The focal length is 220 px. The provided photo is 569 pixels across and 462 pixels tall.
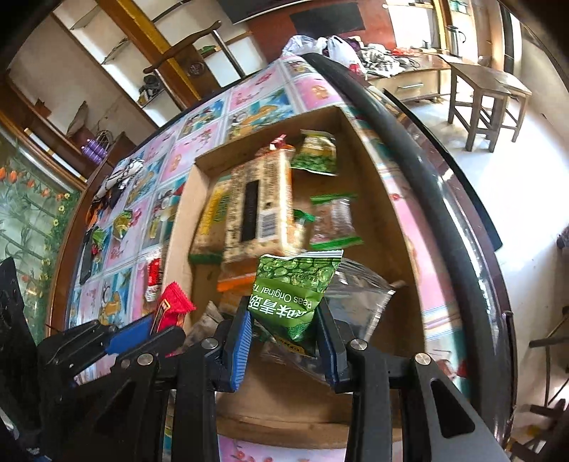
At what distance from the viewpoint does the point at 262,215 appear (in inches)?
6.50

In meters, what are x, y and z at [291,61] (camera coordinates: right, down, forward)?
(0.025, -0.439, 0.383)

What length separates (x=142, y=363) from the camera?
2.41 inches

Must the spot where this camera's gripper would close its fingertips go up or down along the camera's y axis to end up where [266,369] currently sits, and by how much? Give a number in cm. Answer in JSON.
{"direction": "down", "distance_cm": 6.2}

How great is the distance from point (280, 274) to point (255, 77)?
552 mm

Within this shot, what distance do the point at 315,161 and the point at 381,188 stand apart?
7.7cm

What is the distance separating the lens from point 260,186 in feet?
0.59

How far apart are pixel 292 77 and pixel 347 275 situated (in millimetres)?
410

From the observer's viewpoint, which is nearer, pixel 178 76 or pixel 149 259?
pixel 149 259

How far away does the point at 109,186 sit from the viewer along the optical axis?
453mm

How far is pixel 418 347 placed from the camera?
9.9 cm

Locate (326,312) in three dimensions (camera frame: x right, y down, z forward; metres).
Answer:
(0.022, 0.032, 0.099)

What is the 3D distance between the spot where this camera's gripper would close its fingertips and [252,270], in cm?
4.1

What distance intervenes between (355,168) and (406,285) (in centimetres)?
12.8

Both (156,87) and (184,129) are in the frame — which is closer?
(184,129)

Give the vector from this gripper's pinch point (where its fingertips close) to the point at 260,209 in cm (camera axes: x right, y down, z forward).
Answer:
(-1.7, -6.4, 3.9)

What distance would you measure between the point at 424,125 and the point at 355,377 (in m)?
0.37

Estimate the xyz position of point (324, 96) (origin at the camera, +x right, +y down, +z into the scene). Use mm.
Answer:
(68, -231, 277)

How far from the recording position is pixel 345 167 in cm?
20.4

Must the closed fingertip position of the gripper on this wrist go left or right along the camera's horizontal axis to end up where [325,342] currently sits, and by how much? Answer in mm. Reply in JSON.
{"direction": "right", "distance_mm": 18}

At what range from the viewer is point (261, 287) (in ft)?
0.37

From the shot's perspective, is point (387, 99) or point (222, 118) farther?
point (222, 118)

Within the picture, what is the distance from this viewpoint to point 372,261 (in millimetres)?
157

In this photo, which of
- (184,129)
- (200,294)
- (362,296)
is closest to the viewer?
(362,296)

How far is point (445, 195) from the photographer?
0.15m

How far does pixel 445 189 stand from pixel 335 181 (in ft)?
0.36

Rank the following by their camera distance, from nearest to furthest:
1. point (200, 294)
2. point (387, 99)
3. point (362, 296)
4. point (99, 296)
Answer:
point (362, 296)
point (200, 294)
point (387, 99)
point (99, 296)
